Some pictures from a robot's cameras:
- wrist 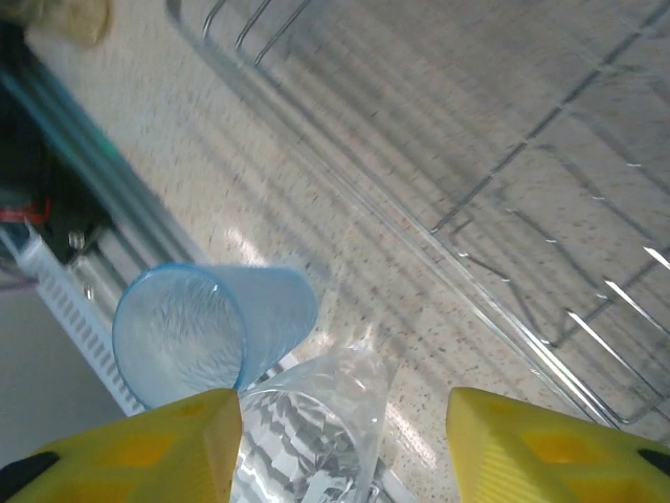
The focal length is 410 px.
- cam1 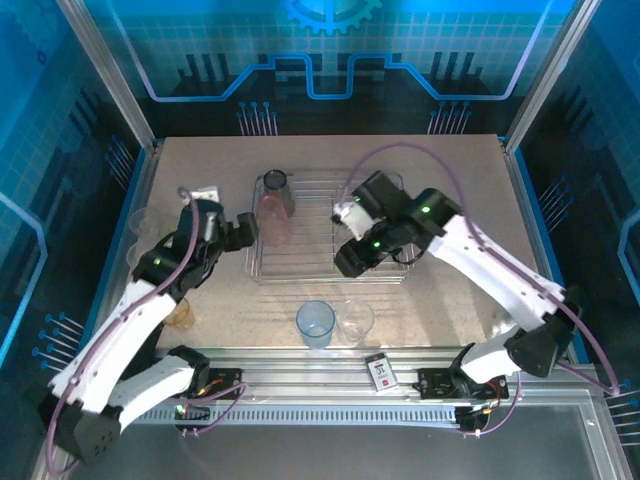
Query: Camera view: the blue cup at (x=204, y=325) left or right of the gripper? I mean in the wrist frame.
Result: Left.
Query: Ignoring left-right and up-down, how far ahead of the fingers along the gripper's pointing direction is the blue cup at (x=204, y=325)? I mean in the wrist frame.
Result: 17.1 centimeters.
